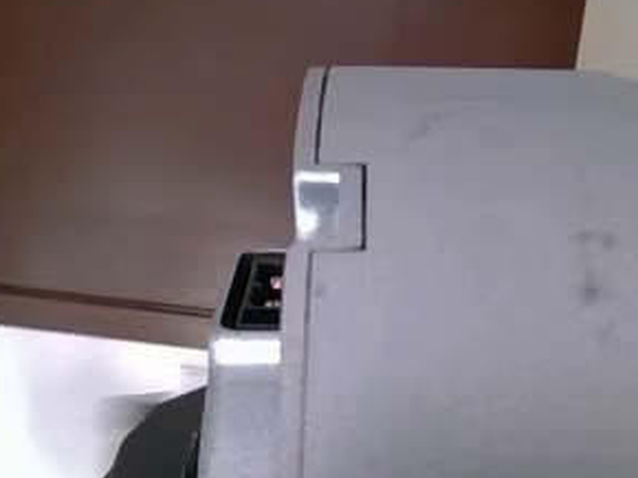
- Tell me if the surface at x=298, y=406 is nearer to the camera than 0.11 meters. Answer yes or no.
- Yes
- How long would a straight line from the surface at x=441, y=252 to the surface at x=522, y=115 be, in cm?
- 1.9 centimeters
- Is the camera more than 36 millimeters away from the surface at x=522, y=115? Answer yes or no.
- Yes
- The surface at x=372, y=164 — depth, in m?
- 0.072 meters
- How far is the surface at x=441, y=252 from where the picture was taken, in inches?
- 2.6 inches
